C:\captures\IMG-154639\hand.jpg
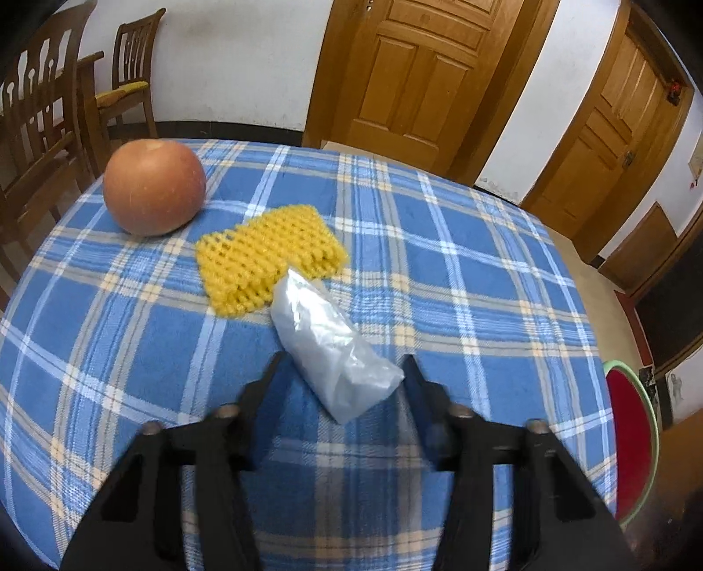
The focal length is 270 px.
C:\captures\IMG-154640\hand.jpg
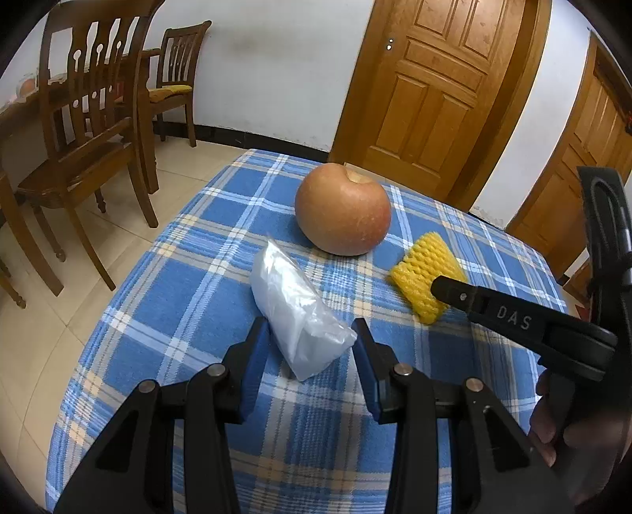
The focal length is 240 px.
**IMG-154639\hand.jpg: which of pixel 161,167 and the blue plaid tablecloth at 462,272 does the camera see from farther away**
the blue plaid tablecloth at 462,272

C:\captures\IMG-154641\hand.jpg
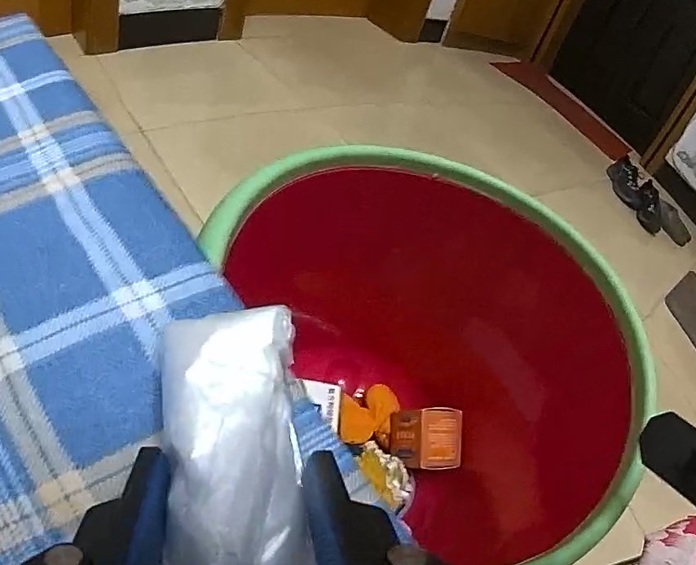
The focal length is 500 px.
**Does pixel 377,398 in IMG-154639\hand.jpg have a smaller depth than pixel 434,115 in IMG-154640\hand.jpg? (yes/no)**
yes

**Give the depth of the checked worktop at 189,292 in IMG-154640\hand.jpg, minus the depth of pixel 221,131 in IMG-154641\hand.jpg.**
-103.5 cm

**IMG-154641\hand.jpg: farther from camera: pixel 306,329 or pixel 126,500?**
pixel 306,329

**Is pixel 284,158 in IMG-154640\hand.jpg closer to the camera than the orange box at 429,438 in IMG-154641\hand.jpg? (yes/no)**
yes

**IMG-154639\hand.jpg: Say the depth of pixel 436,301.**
approx. 17.0 cm

